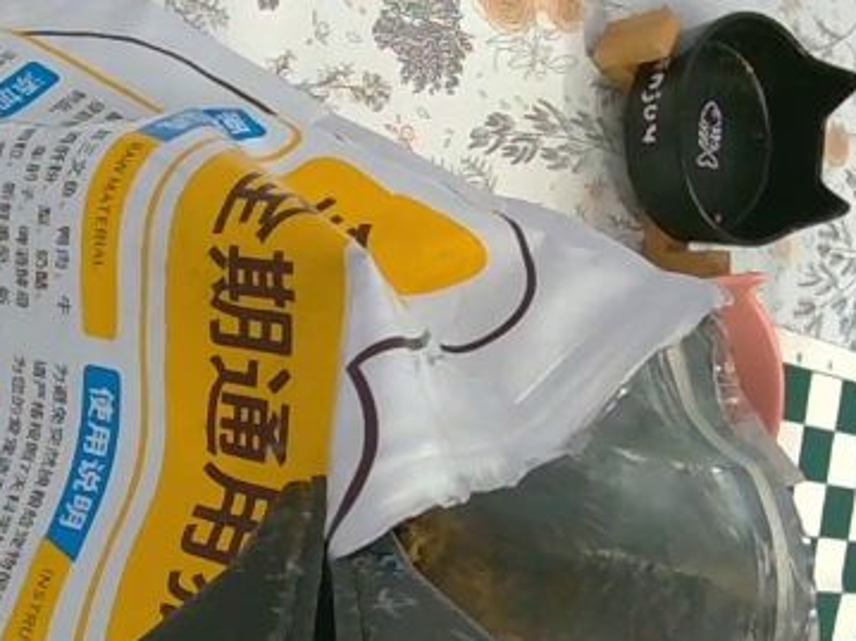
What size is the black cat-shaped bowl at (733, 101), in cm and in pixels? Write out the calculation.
True span: about 12.7 cm
Edges: (728, 244), (750, 12)
Apparent span = sqrt((750 - 728)^2 + (244 - 12)^2) = 233 px
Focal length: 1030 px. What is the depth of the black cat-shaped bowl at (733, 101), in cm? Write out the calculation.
Depth = focal length * true span / apparent span = 1030 * 12.7 / 233 = 56.1 cm
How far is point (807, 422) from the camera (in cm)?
68.8
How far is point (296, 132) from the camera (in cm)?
20.1
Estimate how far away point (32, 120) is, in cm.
20.2
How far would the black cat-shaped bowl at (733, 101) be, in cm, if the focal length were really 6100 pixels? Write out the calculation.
Depth = focal length * true span / apparent span = 6100 * 12.7 / 233 = 332.5 cm
